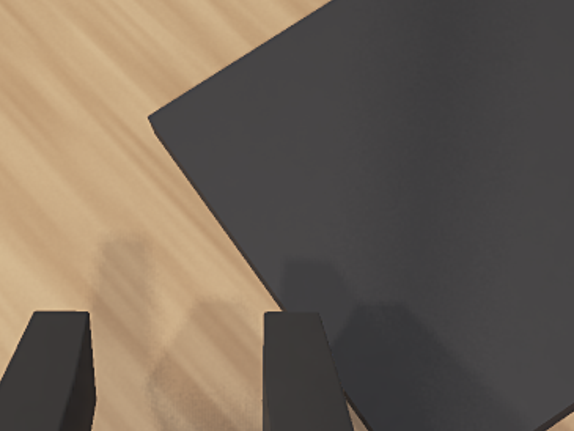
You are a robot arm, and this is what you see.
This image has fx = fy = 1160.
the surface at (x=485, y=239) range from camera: 198 millimeters
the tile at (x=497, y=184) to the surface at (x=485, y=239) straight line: 11 millimeters
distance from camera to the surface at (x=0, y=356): 206 millimeters
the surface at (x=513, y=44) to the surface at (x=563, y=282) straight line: 47 millimeters
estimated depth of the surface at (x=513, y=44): 214 millimeters
